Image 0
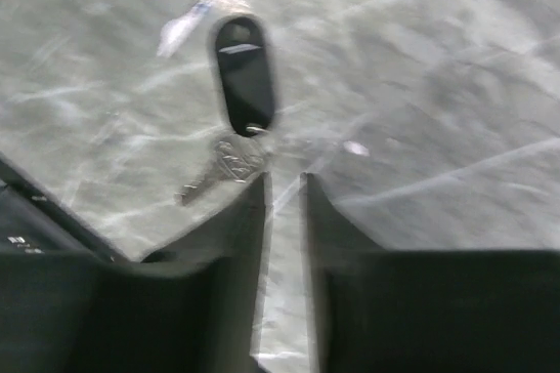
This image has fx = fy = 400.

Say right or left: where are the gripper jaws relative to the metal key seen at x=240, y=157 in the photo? right
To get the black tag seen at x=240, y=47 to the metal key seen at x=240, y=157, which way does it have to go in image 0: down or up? down
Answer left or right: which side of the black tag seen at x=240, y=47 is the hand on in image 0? right
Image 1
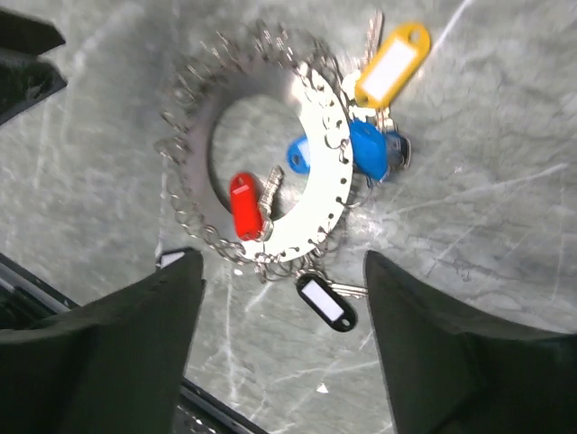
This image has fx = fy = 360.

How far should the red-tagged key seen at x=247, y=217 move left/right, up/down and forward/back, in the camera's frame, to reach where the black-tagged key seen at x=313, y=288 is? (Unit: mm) right: 45 millimeters / down: 49 millimeters / back: 1 millimeter
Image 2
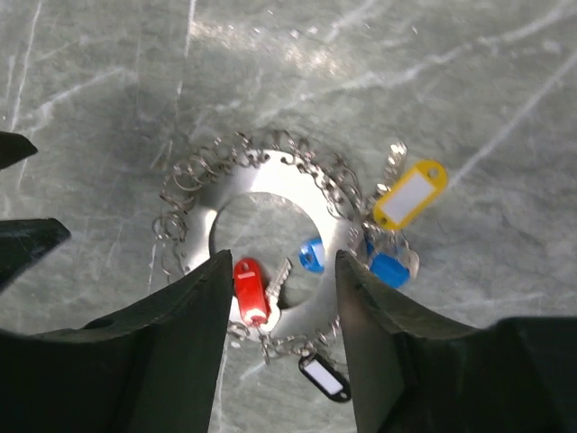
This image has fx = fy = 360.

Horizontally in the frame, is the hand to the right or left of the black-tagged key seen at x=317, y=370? left
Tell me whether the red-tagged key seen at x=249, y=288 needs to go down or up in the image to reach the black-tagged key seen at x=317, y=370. down
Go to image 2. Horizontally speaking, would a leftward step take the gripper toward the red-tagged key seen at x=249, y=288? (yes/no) yes
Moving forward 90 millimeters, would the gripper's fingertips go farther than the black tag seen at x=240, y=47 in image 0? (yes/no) yes
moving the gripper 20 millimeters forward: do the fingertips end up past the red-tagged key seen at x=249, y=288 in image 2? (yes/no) no
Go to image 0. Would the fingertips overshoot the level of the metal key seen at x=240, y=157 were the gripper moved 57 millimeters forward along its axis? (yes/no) yes
